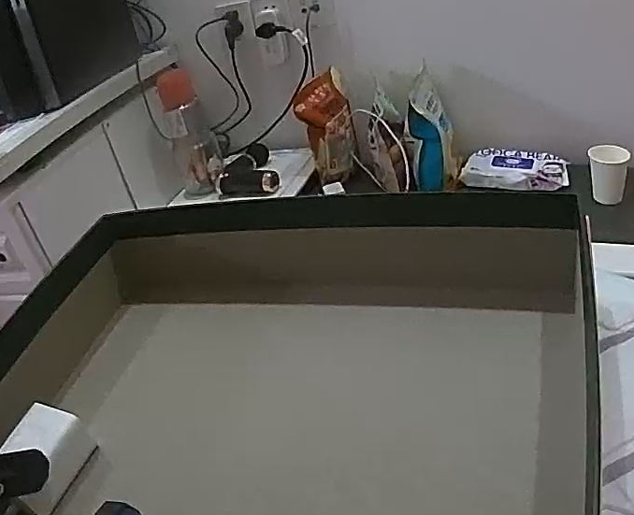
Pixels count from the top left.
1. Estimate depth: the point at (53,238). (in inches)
around 35.9 inches
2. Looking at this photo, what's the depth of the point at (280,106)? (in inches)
around 46.5 inches
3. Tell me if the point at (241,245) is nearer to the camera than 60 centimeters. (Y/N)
Y
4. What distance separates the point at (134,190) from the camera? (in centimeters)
around 110.7 centimeters
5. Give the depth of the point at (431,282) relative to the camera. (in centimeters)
around 28.9 centimeters
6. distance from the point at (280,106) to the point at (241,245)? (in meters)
around 0.913 meters
